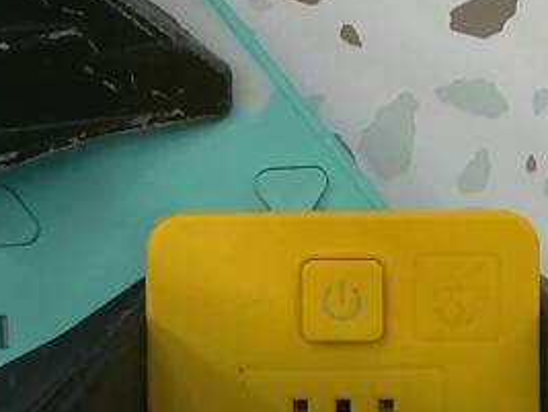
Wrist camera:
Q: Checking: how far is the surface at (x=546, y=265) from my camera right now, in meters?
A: ~0.213 m
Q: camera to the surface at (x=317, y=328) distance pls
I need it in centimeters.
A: ~11.5 cm
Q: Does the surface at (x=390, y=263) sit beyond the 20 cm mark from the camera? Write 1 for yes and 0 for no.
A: 0
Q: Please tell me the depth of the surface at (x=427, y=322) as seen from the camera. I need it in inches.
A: ~4.5 in
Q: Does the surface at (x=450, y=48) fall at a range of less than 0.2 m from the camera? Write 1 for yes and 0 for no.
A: 0
